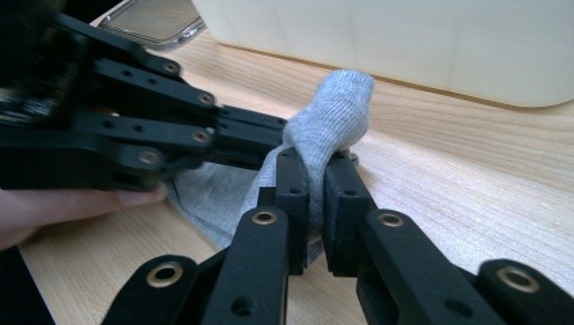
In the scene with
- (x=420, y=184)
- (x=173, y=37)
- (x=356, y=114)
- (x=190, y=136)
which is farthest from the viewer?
(x=173, y=37)

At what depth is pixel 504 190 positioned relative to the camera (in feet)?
0.424

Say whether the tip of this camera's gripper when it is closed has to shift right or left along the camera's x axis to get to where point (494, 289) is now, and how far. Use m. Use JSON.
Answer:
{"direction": "right", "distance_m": 0.030}

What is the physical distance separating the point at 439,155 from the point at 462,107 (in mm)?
35

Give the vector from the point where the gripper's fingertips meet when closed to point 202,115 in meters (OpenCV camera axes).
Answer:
(-0.047, -0.030, 0.021)

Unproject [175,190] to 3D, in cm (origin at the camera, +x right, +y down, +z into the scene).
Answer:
(-6.7, 1.6, 17.7)

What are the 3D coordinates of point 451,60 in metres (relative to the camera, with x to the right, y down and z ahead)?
(0.084, -0.052, 0.148)

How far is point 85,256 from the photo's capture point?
0.172m

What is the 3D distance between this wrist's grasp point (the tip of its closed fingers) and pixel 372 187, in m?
0.050

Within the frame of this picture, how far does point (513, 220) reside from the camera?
0.121 m

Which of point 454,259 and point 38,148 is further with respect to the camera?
point 454,259

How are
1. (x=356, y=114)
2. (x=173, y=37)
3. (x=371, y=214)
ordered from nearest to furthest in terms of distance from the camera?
(x=371, y=214)
(x=356, y=114)
(x=173, y=37)

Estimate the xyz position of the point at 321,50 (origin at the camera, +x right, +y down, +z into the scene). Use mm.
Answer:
(24, -77, 200)

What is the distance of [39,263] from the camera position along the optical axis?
17.9 cm

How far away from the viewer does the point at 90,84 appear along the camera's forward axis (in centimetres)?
11.9

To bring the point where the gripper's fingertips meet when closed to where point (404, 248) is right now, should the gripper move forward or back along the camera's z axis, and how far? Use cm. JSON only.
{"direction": "back", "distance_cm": 5.2}

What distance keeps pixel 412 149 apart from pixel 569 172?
64 mm

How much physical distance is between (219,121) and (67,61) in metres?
0.061

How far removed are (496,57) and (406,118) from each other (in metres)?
0.049

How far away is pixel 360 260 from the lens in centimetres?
7.6

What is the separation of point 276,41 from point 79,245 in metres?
0.191

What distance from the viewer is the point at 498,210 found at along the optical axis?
0.125 metres

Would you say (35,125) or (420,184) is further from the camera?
(420,184)

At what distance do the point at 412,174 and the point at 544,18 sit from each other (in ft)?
0.258

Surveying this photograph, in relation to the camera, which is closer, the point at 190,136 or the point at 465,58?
the point at 190,136

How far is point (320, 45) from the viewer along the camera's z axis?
196 mm

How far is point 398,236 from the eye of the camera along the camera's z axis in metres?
0.064
